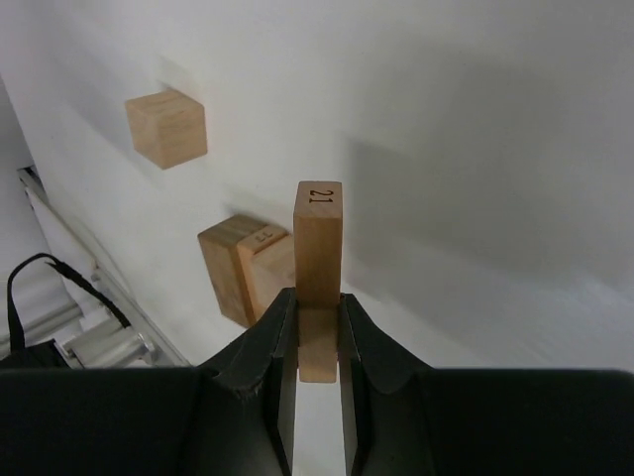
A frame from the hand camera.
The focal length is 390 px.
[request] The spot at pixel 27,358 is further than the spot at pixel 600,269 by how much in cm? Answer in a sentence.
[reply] Along the optical axis, the spot at pixel 27,358 is offset behind the spot at pixel 600,269 by 30.9 centimetres.
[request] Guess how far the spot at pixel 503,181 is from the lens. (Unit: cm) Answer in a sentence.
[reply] The spot at pixel 503,181 is at a depth of 12.3 centimetres.
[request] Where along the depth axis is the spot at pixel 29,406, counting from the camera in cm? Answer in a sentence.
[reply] The range from the camera to the spot at pixel 29,406 is 3.2 centimetres.
